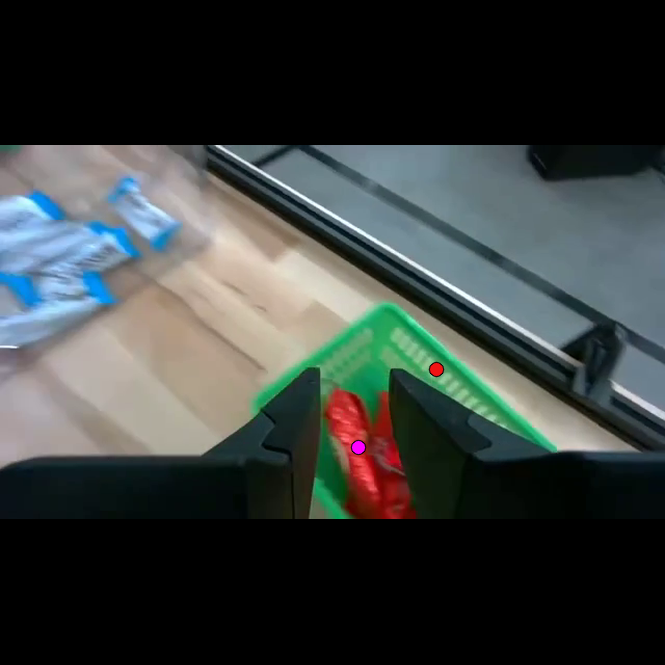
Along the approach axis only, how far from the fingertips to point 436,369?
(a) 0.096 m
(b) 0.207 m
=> (a) 0.096 m
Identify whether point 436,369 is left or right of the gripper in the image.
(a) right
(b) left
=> (a) right
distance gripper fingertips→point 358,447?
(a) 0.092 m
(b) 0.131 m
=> (a) 0.092 m
